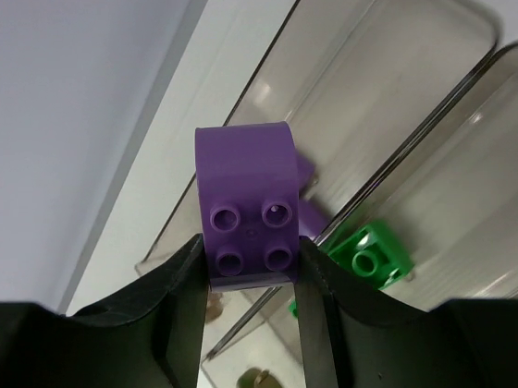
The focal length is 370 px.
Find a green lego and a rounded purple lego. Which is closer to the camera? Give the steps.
Green lego: at (372, 257), depth ≈ 18.8 cm
Rounded purple lego: at (243, 189), depth ≈ 11.6 cm
Compare the depths: 11.6 < 18.8
Closer to the camera: rounded purple lego
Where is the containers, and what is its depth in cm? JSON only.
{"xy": [393, 55], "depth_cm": 19.2}
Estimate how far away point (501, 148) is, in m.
0.168
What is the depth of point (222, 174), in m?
0.113
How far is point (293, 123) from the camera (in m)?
0.232
